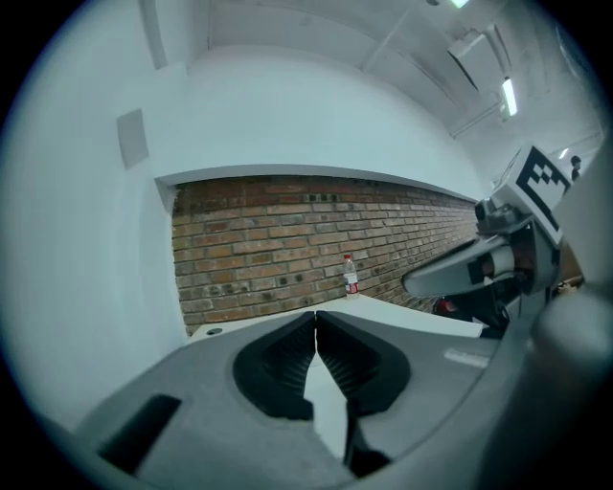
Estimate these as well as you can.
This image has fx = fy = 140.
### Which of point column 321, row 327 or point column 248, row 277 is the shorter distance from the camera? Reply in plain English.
That would be point column 321, row 327.

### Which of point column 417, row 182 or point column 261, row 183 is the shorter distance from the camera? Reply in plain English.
That would be point column 261, row 183.

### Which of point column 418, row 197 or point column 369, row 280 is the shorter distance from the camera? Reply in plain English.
That would be point column 369, row 280.

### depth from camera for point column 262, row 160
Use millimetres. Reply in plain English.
Roughly 557 mm from the viewpoint.

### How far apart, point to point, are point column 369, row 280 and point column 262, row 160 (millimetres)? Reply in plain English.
I get 840 mm.

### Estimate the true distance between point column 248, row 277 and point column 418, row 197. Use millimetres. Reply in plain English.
It comes to 1427 mm.

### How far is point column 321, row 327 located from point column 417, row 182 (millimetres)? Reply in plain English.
That's roughly 1250 mm.

